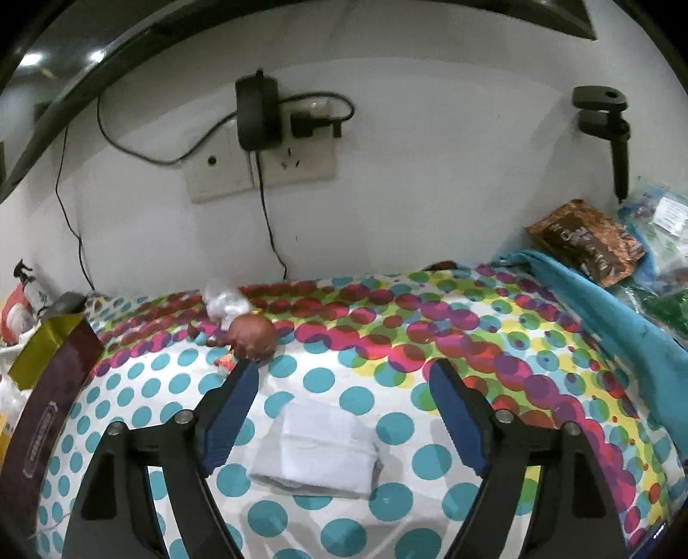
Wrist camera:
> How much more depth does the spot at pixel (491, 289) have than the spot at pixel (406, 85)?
about 64 mm
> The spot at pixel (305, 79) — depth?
about 193 mm
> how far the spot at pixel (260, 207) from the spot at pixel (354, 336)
about 169 mm
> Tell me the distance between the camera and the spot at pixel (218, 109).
about 203 mm
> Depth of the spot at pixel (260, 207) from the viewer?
about 268 mm
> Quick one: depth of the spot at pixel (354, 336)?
about 226 mm
